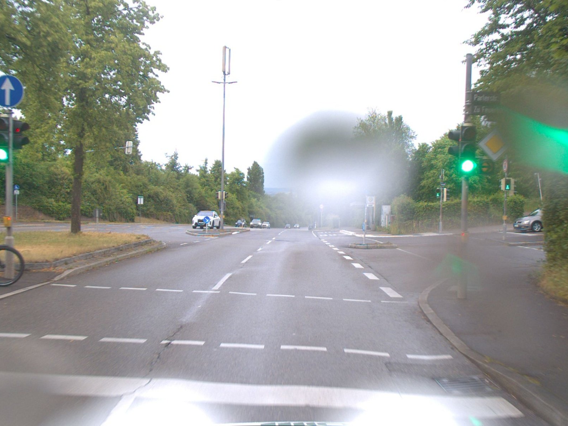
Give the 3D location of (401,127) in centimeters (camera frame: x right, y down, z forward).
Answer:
(1196, -827, 5847)

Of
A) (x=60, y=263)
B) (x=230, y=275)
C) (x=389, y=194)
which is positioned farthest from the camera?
(x=389, y=194)

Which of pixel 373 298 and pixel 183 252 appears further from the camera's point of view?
pixel 183 252

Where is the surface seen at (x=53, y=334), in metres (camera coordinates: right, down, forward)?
(-2.91, 1.46, 7.19)

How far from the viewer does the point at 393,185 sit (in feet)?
186

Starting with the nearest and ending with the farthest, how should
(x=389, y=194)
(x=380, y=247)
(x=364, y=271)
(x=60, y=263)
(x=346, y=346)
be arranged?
(x=346, y=346) < (x=60, y=263) < (x=364, y=271) < (x=380, y=247) < (x=389, y=194)

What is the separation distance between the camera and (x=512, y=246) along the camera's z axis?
88.5 feet

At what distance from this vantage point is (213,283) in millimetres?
12372

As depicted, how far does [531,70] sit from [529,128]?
2.02 metres

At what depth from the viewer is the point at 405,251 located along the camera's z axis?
81.4 feet

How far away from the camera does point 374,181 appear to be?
5669 cm

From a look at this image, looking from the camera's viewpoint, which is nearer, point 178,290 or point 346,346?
point 346,346

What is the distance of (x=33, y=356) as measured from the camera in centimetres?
615

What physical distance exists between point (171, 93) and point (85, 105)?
118 inches

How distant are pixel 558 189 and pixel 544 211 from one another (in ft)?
3.21

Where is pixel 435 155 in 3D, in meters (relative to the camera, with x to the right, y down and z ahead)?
(13.98, -5.03, 53.01)

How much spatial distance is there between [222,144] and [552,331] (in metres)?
40.5

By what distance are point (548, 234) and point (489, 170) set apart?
1457 inches

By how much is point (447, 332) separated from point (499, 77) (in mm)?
8869

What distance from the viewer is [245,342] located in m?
7.08

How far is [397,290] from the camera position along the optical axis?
41.3ft

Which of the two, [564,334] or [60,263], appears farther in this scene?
[60,263]

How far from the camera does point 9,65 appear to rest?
14478 millimetres
